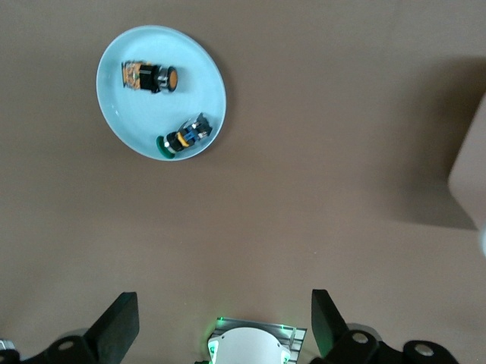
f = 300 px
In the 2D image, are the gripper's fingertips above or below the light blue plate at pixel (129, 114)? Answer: Below
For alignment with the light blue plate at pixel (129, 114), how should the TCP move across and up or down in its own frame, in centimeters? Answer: Left: 16.4 cm / up: 14.4 cm
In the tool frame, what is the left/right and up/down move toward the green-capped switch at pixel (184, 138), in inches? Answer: Left: 3.0 in / up: 4.2 in
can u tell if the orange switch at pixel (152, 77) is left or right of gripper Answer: Left
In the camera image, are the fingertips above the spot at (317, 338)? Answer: Yes
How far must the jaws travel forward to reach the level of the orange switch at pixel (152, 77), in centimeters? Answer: About 23.7 cm
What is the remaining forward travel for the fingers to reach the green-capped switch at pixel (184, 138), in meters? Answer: About 0.261 m
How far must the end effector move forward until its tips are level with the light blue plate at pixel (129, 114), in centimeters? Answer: About 28.8 cm
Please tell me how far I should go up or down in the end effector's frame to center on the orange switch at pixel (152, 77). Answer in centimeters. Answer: Up: 18.4 cm
